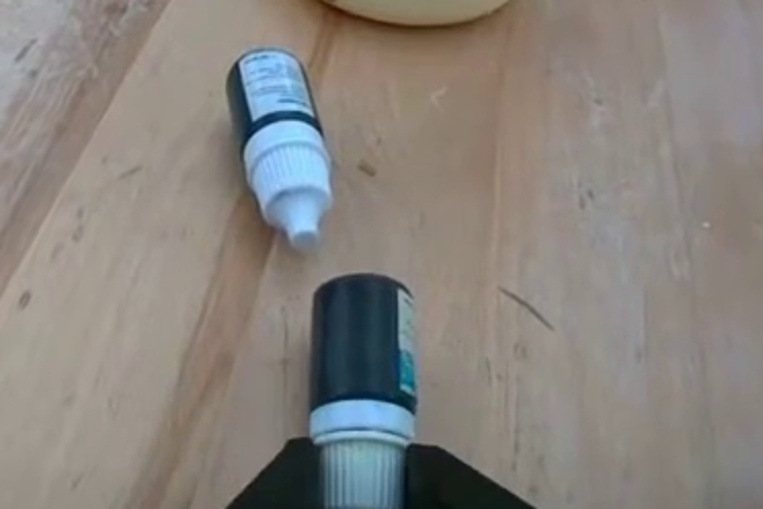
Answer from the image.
Q: Given the location of the small bottle at 271,99, what camera-frame translation (left/right, up/down, forward/back) would bring the white cap at 288,163 to it?
A: 0.4 cm left, 1.5 cm up, 0.6 cm forward
Q: Looking at this image, is the small bottle narrow enough for a gripper whose fingers open to 4 cm?
1. No 2. Yes
A: 2
Q: Quick check: is the white cap at 288,163 more than 2.9 cm wide?
1. No 2. Yes
A: 1
